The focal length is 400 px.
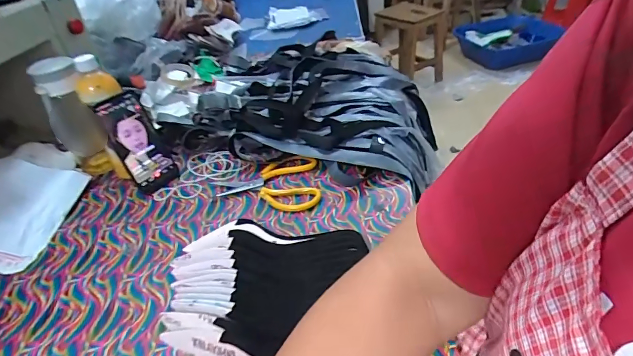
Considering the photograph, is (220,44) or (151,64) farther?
(220,44)

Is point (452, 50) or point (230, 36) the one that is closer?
point (230, 36)

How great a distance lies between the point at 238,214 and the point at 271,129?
184 millimetres

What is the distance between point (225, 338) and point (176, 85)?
797mm

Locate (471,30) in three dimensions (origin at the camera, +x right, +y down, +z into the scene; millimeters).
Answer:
(950, -907, 2424)

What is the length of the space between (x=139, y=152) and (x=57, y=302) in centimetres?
25.6

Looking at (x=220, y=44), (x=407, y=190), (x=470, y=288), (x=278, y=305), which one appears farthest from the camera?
(x=220, y=44)

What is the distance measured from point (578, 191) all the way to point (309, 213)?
0.435 metres

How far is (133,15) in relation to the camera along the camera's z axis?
3.294ft

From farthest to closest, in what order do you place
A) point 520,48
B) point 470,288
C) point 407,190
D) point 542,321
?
point 520,48 > point 407,190 > point 470,288 > point 542,321

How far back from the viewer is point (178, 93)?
1.003 m

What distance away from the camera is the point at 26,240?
603 mm

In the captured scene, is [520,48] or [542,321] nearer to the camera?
[542,321]

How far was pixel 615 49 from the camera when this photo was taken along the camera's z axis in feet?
0.599

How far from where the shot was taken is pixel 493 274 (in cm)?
24.9

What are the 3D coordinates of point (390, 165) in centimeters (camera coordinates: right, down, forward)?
(12.3, -2.1, 65.7)

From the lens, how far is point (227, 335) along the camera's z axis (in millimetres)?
379

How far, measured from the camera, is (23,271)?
56.9cm

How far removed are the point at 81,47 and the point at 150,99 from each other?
17.4cm

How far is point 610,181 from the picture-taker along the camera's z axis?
0.574 feet

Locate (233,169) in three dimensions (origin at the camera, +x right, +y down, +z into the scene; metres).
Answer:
(-0.149, -0.015, 0.714)

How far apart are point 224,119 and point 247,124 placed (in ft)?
0.184

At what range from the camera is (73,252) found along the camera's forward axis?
592 mm
